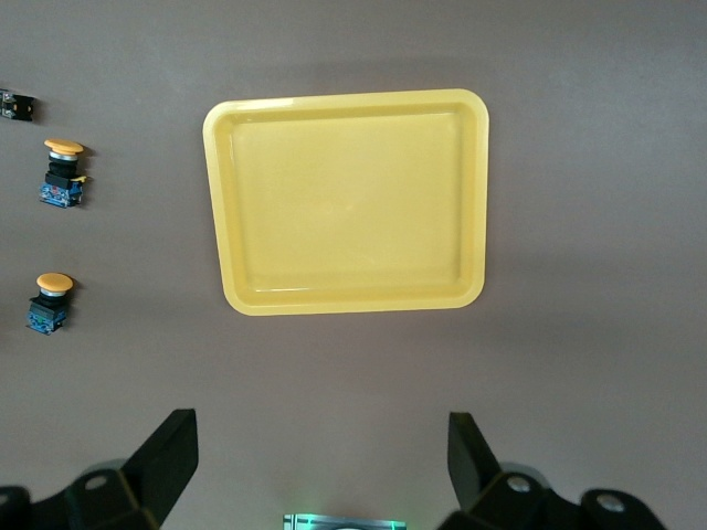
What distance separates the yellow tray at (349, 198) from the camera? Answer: Approx. 54.3 cm
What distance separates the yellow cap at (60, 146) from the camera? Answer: Approx. 50.5 cm
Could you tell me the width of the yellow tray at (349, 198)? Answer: Approx. 33.1 cm
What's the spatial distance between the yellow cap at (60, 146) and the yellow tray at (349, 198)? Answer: Approx. 35.2 cm
